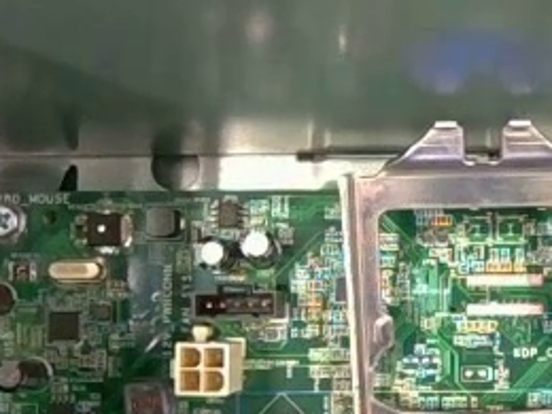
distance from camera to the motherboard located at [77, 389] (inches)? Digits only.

7

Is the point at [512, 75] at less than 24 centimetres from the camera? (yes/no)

yes

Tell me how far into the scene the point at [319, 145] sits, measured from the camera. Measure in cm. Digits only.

17

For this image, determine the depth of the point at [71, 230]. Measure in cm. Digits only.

18

